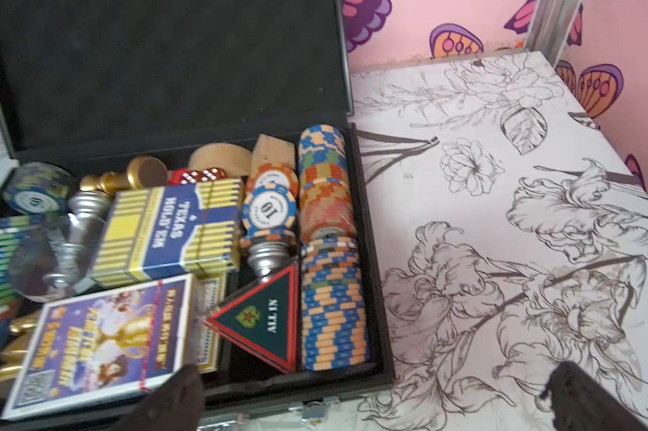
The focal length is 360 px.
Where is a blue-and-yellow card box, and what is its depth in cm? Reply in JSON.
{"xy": [173, 232], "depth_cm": 24.7}
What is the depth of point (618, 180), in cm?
31.2
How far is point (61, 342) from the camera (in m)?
0.207
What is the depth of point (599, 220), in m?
0.290
